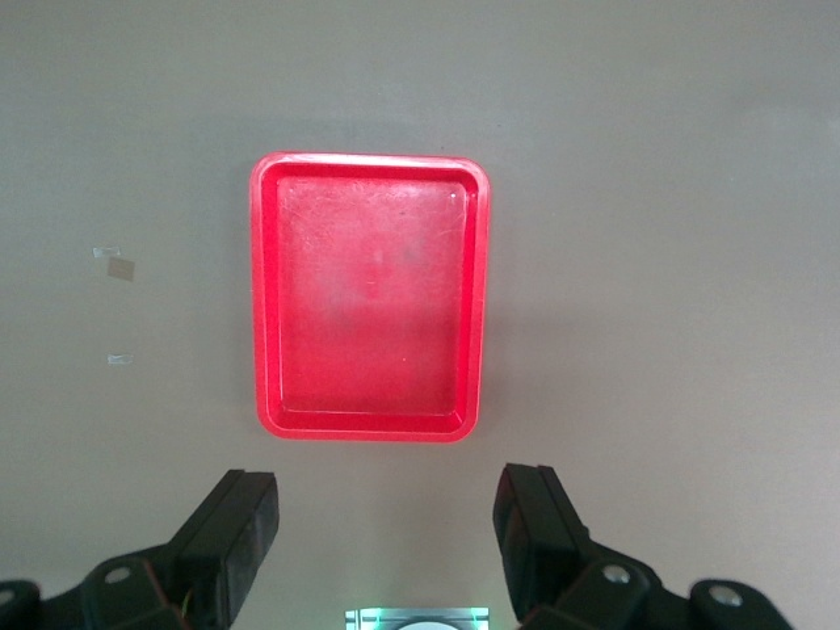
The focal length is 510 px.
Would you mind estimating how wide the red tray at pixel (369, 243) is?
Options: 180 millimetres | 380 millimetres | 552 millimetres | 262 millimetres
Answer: 262 millimetres
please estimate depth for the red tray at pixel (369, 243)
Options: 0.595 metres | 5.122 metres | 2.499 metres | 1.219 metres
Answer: 0.595 metres
